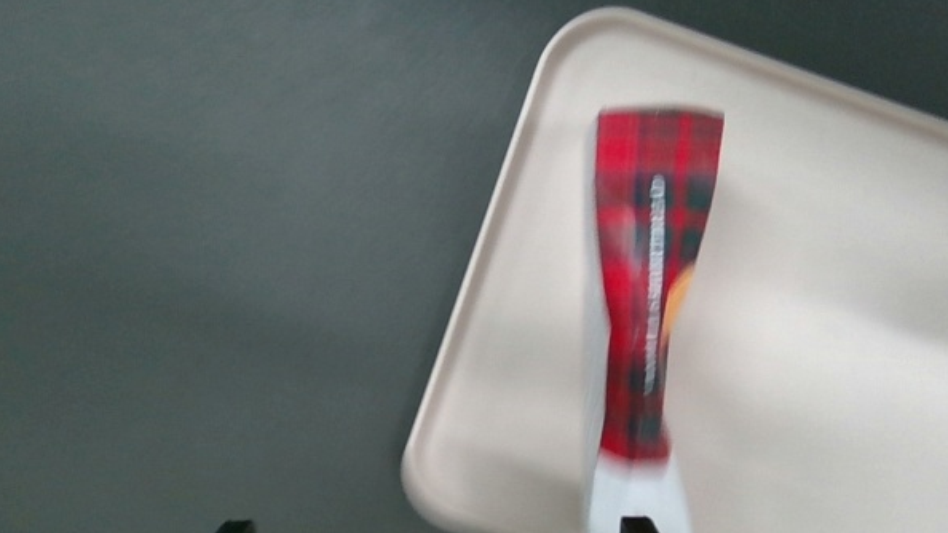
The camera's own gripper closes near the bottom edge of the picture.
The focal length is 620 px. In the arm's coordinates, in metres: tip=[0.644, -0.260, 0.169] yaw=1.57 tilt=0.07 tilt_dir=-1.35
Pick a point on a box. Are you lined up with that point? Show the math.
Box: pixel (656, 318)
Where the gripper would land: (475, 371)
Offset right in the image: about 0.067 m
Offset up in the image: about 0.046 m
Image right, in the arm's axes = (cos(yaw), sin(yaw)) = (cos(1.57), sin(1.57)) = (0.001, 1.000)
Image up, in the arm's axes = (-sin(yaw), cos(yaw)) = (-1.000, 0.001)
Move = offset right * image right + offset up * image up = 0.067 * (0.001, 1.000) + 0.046 * (-1.000, 0.001) = (-0.046, 0.067) m
New position = tip + move = (0.644, -0.260) + (-0.046, 0.067) = (0.598, -0.193) m
Distance to move = sqrt((-0.046)^2 + 0.067^2) = 0.081 m
Lined up (within 0.02 m)? 0.081 >= 0.02, so no
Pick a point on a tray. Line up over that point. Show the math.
Tray: pixel (859, 334)
Where the gripper would land: (475, 371)
Offset right in the image: about 0.187 m
Offset up in the image: about 0.020 m
Image right, in the arm's axes = (cos(yaw), sin(yaw)) = (cos(1.57), sin(1.57)) = (0.001, 1.000)
Image up, in the arm's axes = (-sin(yaw), cos(yaw)) = (-1.000, 0.001)
Move = offset right * image right + offset up * image up = 0.187 * (0.001, 1.000) + 0.020 * (-1.000, 0.001) = (-0.020, 0.187) m
New position = tip + move = (0.644, -0.260) + (-0.020, 0.187) = (0.624, -0.073) m
Distance to move = sqrt((-0.020)^2 + 0.187^2) = 0.188 m
Lined up to begin with (within 0.02 m)? 0.188 >= 0.02, so no
